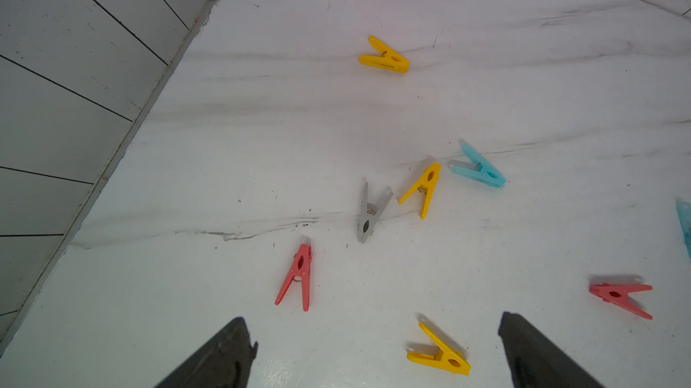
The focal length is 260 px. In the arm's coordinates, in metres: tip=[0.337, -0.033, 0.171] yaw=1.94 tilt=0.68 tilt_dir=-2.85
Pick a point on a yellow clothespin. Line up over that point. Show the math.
Yellow clothespin: pixel (440, 352)
Going straight down, the gripper lands at: (356, 271)
Offset right in the image ≈ 0.077 m
Offset up in the image ≈ -0.066 m
Image right, in the arm's axes = (cos(yaw), sin(yaw)) = (cos(1.94), sin(1.94)) = (-0.361, 0.933)
Image up, in the arm's axes = (-sin(yaw), cos(yaw)) = (-0.933, -0.361)
Move = offset right × image right + offset up × image up = 0.077 × (-0.361, 0.933) + (-0.066) × (-0.933, -0.361) = (0.034, 0.096) m
Goal = tip + move = (0.337, -0.033) + (0.034, 0.096) = (0.371, 0.063) m
Length of the move = √(0.034² + 0.096²) = 0.102 m
Lined up to begin with (within 0.02 m)? 0.102 ≥ 0.02, so no
